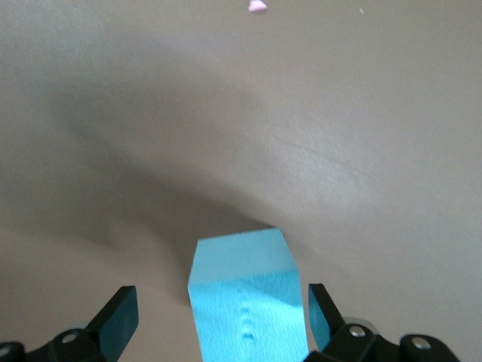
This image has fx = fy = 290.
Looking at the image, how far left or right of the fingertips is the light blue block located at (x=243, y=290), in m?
right 0.011
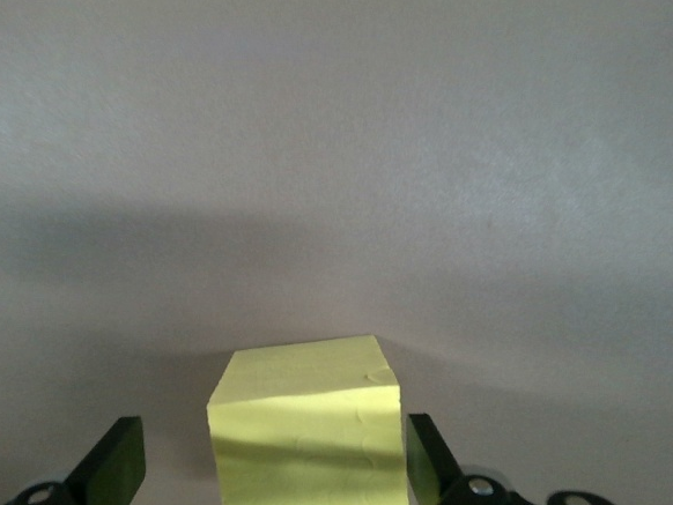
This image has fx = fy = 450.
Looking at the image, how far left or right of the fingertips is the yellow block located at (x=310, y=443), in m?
right 0.012
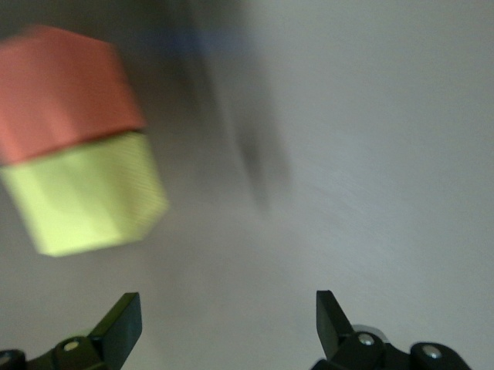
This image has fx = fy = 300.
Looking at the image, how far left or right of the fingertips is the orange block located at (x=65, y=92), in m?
left 0.088
